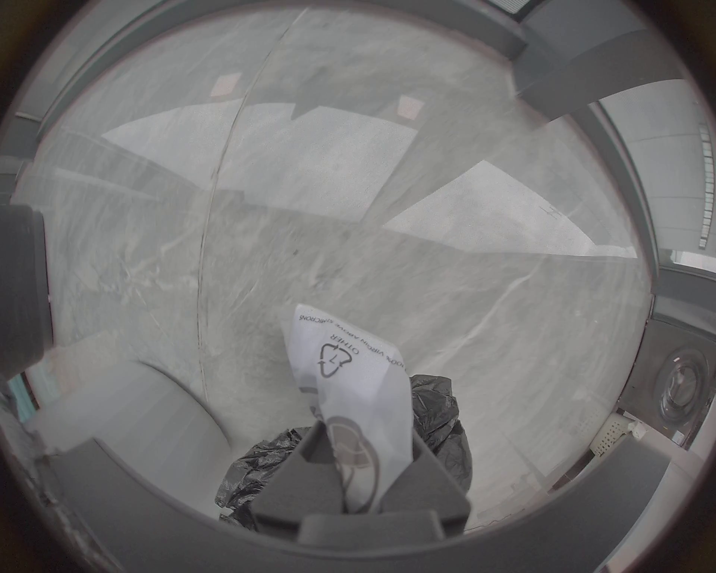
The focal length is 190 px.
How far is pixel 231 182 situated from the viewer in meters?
0.131

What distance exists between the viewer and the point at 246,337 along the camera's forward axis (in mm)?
155

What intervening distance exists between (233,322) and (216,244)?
6.9cm

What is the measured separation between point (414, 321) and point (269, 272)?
13.1 centimetres

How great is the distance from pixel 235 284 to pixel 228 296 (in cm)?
1.3

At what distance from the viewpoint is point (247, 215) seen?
138mm

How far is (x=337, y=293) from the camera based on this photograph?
0.515 ft

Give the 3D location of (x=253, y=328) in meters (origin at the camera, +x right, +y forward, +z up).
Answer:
(-0.091, 0.154, -0.037)

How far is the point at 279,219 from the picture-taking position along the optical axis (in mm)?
142

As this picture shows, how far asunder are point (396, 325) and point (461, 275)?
77mm

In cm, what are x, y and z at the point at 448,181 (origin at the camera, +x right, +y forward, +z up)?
(8.0, 14.9, 9.3)

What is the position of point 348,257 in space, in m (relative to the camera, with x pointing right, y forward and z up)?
(-0.008, 0.153, 0.023)

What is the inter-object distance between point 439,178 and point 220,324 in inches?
9.19

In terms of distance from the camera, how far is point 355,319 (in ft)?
0.528

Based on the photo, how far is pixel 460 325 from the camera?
0.572 ft

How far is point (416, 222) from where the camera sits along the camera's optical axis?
15.4cm

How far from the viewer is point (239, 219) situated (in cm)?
13.7

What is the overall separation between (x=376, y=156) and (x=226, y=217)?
133mm
